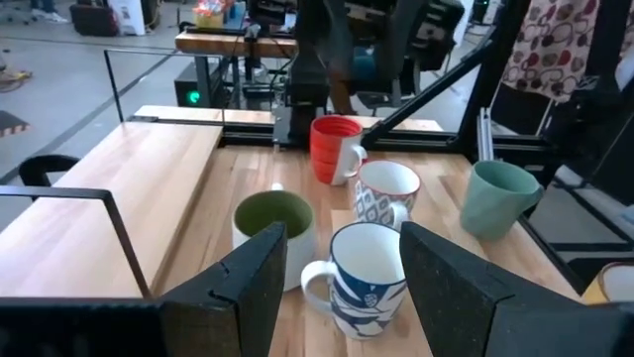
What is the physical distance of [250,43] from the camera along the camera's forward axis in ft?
5.01

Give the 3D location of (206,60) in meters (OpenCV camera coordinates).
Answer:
(-0.574, -0.614, 1.627)

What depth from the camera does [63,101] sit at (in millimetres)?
2684

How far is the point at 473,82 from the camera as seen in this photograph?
0.63 metres

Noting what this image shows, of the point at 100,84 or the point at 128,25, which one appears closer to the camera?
the point at 100,84

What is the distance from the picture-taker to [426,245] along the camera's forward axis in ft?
0.28

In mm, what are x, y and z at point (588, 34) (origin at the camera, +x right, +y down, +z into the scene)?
(1750, -956, 2061)

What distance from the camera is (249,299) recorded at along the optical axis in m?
0.06

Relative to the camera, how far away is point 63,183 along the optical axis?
453 mm

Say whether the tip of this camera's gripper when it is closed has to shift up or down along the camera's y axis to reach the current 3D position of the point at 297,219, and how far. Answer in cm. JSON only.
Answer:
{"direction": "down", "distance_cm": 2.9}

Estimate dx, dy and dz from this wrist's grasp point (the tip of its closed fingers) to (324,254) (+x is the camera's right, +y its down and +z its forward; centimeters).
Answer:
(-0.3, 8.1, 33.4)

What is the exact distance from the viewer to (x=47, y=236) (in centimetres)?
37.1

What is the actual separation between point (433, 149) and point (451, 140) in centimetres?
4.7

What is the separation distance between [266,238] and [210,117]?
72.6cm

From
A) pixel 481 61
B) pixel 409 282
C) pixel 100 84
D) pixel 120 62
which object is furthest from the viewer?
pixel 120 62

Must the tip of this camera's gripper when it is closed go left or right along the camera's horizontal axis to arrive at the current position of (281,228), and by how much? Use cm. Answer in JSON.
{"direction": "left", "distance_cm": 2.1}

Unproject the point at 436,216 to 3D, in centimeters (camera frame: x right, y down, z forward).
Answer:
(19.3, 5.8, 52.8)

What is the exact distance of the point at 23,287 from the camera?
0.32 metres

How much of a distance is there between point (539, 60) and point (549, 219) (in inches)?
49.93

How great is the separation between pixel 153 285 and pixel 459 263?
34.5 centimetres

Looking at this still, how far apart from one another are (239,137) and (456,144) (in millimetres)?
469

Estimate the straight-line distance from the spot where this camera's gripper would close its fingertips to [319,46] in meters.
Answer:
0.19

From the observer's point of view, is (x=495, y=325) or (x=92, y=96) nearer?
(x=495, y=325)

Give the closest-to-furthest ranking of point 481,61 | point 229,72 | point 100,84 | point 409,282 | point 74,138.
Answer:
1. point 409,282
2. point 481,61
3. point 74,138
4. point 229,72
5. point 100,84

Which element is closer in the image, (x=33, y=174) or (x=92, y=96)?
(x=33, y=174)

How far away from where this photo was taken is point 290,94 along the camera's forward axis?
2.012 ft

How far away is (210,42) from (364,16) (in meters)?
1.43
